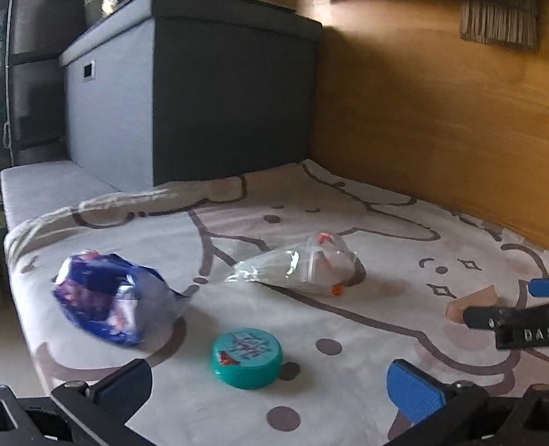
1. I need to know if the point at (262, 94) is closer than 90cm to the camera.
Yes.
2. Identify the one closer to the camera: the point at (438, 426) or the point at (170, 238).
The point at (438, 426).
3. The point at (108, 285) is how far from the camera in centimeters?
About 26.6cm.
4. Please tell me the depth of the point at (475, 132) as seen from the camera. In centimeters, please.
About 51.7cm.
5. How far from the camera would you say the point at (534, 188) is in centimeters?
About 46.0cm.
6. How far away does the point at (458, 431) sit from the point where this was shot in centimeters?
About 6.4cm.
